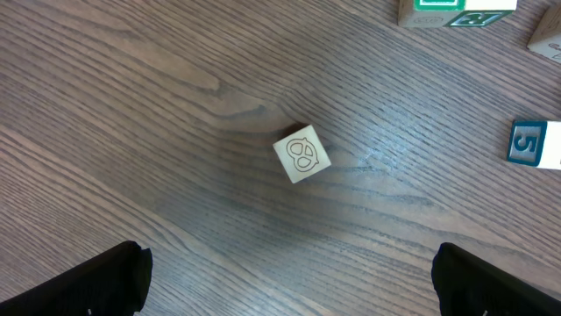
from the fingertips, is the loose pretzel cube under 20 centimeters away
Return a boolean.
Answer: true
